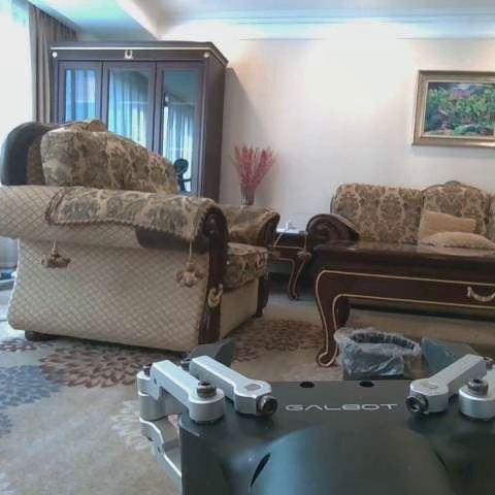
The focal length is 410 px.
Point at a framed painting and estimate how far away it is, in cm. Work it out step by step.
Pixel: (462, 107)
Edges: (461, 146), (463, 72)
Span in the image = √((463 - 461)² + (146 - 72)²) = 74 px
Physical span ≈ 64.6 cm
Distance from the camera = focal length × physical span / span in the image = 410 × 64.6 / 74 = 357.9 cm
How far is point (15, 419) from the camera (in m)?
1.132
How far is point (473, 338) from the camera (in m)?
2.291
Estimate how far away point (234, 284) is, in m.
1.845
